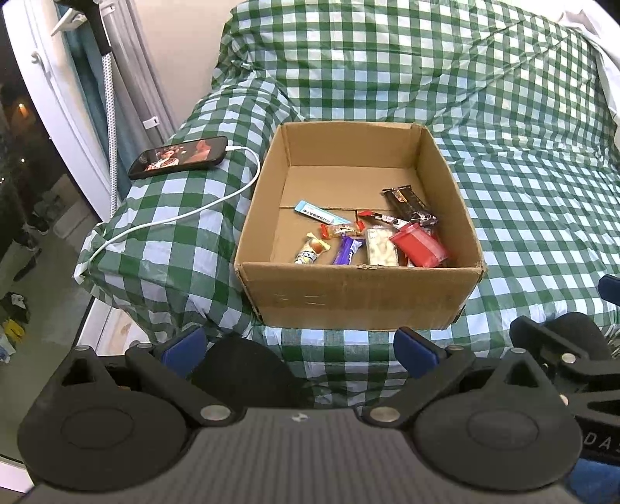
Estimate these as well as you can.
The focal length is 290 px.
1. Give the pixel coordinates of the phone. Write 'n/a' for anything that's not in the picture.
(178, 157)
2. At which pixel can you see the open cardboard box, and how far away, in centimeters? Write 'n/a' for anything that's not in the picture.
(357, 299), 33 cm
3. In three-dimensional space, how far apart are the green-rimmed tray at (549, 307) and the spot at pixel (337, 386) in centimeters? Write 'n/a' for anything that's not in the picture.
n/a
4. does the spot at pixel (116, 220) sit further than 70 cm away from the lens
No.
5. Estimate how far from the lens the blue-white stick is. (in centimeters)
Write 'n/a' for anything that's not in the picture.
49 cm.
